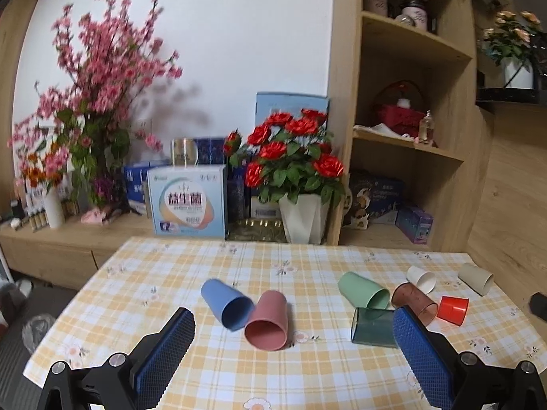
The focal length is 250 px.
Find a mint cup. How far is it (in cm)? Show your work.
Location: (359, 290)
Opposite edges: (356, 308), (369, 279)
Size in the image = sqrt((369 - 356)^2 + (308 - 279)^2) = 32 px
Physical size ≈ 6.3 cm
Distance = focal length * physical size / size in the image = 250 * 6.3 / 32 = 49.2 cm
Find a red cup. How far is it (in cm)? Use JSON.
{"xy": [452, 309], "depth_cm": 43.6}
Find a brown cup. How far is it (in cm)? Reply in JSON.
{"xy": [405, 295], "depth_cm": 46.2}
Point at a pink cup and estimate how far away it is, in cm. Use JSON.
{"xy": [266, 329], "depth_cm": 42.1}
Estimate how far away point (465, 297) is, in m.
0.537
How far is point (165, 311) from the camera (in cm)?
43.8
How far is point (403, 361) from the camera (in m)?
0.366
